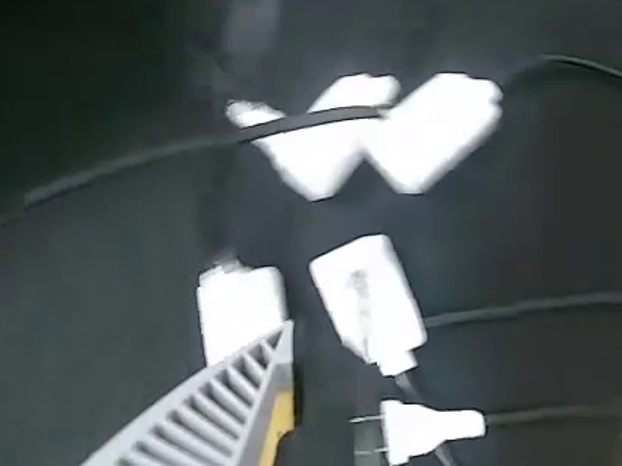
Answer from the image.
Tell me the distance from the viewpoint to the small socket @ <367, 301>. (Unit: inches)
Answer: 11.0
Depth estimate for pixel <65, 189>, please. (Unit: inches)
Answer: 11.8
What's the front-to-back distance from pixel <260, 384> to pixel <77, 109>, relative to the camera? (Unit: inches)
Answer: 7.7
